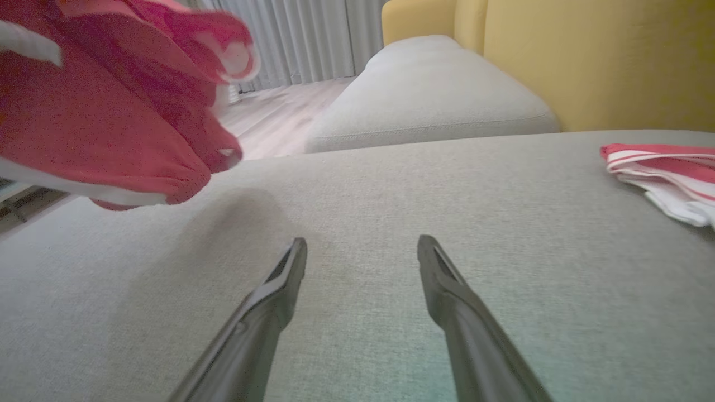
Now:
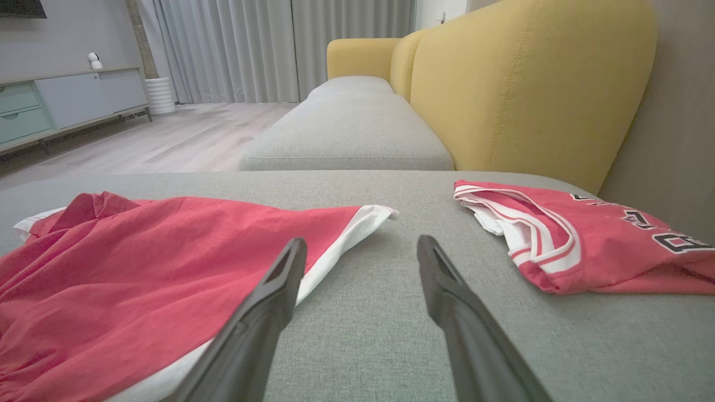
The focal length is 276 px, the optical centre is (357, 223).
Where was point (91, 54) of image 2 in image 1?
hidden
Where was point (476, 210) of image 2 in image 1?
[648, 186]
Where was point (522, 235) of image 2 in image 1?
out of view
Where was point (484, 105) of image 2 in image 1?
[608, 41]
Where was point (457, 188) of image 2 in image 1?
[611, 156]
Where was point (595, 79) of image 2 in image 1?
out of view
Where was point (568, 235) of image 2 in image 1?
out of view
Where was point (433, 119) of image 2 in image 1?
[521, 71]
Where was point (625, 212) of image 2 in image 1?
out of view
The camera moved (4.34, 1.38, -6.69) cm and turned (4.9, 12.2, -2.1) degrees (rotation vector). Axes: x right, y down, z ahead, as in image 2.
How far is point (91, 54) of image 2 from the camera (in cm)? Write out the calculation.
Same point in image 1: hidden, so can't triangulate
Depth by eye ≈ 225.4 cm
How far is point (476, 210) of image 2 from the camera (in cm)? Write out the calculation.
Same point in image 1: (648, 186)
Lens distortion: too large to triangulate
Depth by eye ≈ 32.0 cm
